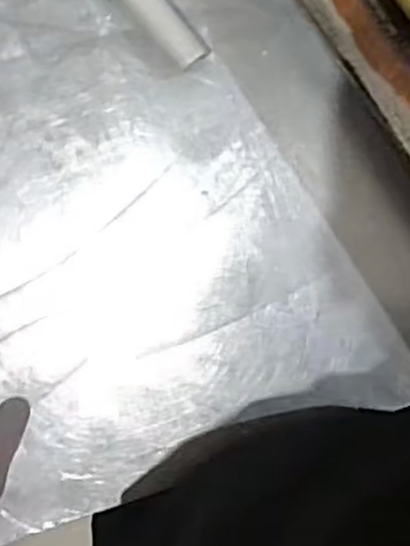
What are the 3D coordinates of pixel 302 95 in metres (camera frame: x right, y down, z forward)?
(0.056, -0.102, 0.414)

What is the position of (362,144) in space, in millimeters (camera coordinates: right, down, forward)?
(90, -74, 417)

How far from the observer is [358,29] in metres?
0.40

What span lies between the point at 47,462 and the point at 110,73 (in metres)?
0.24

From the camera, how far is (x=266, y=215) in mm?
424

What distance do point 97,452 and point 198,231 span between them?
149 mm

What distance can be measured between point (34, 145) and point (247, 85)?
12.8 centimetres

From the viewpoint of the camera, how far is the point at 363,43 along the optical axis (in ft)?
1.33

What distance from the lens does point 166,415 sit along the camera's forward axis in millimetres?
445

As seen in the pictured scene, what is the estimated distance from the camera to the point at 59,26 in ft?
1.34

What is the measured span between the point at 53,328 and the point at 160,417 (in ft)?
0.28

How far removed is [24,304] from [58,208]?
0.203ft

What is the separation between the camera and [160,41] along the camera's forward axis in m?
0.39

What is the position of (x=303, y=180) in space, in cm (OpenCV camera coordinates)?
(5.7, -5.4, 42.0)

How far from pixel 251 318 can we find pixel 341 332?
0.05m

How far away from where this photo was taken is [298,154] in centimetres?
41.8

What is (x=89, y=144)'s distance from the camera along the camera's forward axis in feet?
1.38

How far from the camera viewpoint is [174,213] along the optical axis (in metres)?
0.43
